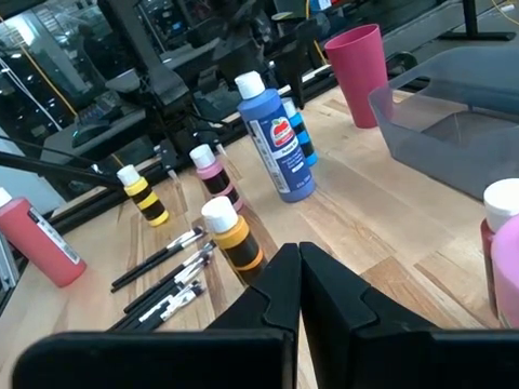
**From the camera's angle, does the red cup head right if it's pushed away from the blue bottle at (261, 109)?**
yes

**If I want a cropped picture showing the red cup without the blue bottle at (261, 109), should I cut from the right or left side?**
left

